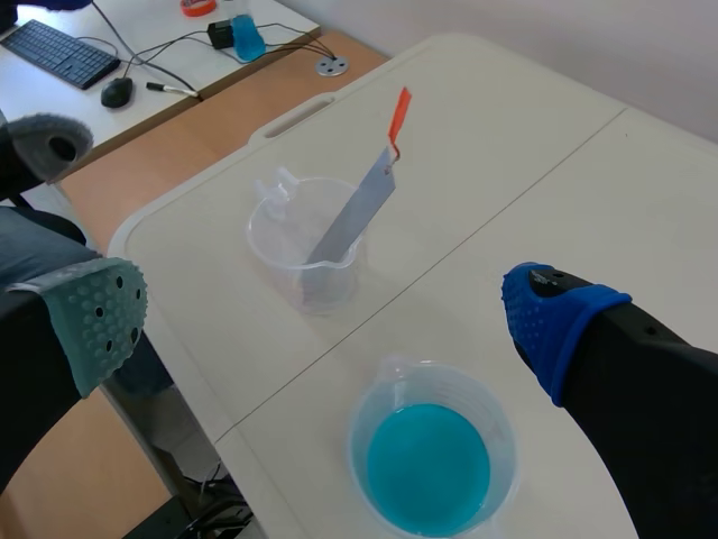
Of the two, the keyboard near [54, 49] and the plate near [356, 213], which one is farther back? the keyboard
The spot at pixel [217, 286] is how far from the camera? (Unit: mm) 413 mm
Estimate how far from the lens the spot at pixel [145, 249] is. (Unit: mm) 445 mm
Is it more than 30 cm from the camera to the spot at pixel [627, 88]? yes
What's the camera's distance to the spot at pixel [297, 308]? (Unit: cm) 37.8 cm
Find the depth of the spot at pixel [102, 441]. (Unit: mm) 554 mm
